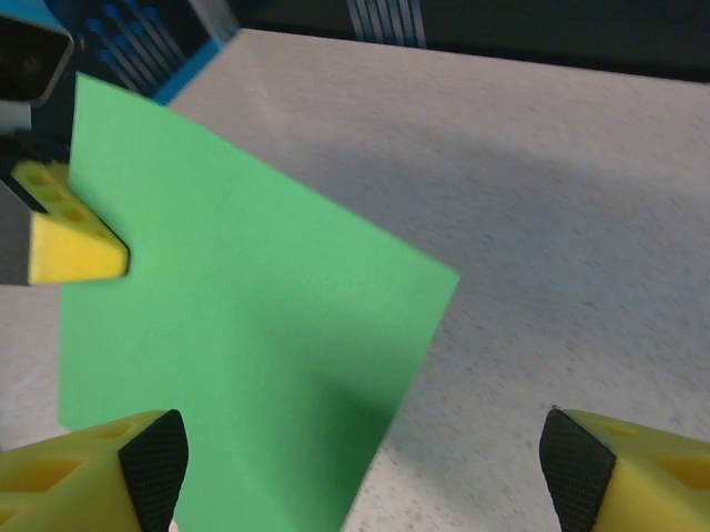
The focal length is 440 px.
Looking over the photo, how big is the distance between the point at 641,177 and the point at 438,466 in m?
0.326

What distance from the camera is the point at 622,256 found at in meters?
0.376

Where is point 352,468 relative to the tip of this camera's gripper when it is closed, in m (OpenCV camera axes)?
(-0.003, 0.023, 0.032)

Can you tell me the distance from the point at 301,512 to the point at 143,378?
10.3 centimetres

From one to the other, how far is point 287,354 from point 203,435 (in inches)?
2.58

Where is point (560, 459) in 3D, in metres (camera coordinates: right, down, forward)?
(0.040, 0.037, 0.085)

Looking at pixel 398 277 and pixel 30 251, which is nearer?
pixel 398 277

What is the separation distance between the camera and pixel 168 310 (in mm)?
182

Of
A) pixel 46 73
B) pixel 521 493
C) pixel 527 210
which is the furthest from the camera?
pixel 527 210

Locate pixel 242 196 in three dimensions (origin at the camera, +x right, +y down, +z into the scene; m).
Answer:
(-0.038, -0.025, 0.145)

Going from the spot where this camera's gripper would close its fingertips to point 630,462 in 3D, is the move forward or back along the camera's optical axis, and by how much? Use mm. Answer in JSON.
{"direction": "back", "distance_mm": 27}

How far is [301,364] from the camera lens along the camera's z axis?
0.134m

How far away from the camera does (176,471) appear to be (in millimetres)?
91

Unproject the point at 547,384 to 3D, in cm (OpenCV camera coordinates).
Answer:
(15.1, 9.0, 34.3)

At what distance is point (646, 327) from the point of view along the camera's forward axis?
34.2 cm

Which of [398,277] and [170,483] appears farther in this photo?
[398,277]

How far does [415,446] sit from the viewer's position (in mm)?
348

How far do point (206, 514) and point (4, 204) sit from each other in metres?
0.155

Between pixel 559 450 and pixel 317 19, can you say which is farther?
pixel 317 19

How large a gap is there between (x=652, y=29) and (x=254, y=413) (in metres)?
0.540

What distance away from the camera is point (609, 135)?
444mm

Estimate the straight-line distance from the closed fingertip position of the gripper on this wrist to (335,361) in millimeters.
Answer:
34

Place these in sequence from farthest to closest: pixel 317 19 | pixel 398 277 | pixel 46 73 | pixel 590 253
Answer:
1. pixel 317 19
2. pixel 590 253
3. pixel 46 73
4. pixel 398 277

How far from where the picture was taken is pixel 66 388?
24.3cm

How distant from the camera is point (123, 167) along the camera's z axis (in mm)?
184

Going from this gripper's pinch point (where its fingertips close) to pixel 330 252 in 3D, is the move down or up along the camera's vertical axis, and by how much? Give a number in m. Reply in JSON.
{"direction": "up", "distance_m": 0.040}

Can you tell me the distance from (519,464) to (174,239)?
0.289 m
